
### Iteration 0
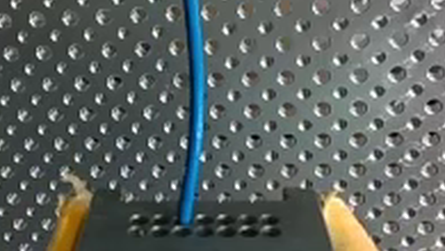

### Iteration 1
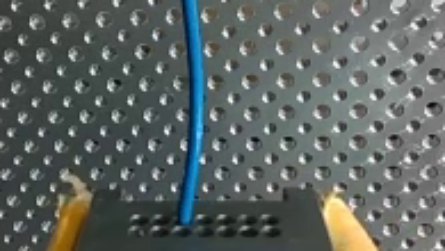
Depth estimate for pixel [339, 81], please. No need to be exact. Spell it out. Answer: fifteen inches
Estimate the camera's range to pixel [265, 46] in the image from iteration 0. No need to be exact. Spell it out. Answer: fifteen inches
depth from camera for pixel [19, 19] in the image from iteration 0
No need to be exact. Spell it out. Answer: fifteen inches
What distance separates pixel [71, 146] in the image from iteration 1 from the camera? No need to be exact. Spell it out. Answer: seventeen inches
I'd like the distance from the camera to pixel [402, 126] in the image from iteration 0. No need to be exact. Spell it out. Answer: sixteen inches
